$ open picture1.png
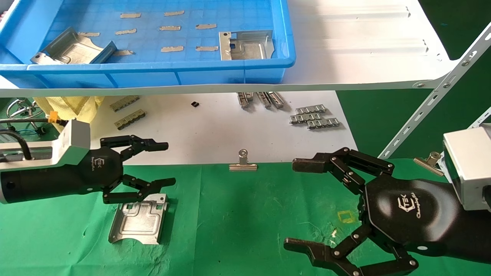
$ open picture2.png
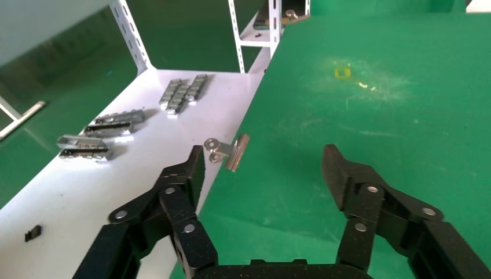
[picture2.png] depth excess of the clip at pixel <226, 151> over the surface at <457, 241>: 0.314 m
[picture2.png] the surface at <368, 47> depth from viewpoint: 0.556 m
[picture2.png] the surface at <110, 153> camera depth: 0.575 m
